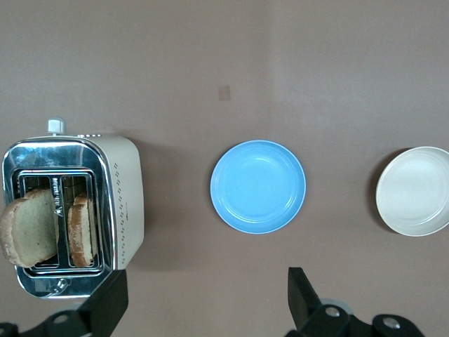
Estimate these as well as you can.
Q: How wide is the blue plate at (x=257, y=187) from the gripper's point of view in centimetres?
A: 20
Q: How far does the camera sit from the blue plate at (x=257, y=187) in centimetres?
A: 58
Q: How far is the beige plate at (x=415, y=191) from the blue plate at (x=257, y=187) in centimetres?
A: 34
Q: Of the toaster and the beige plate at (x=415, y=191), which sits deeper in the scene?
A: beige plate
